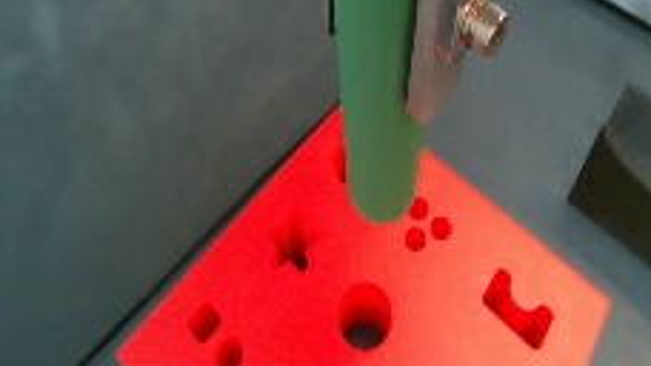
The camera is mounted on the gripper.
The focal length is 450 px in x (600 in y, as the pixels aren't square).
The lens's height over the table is 33 centimeters.
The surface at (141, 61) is 9 centimeters above the table.
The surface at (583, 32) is 0 centimeters above the table.
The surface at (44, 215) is 6 centimeters above the table.
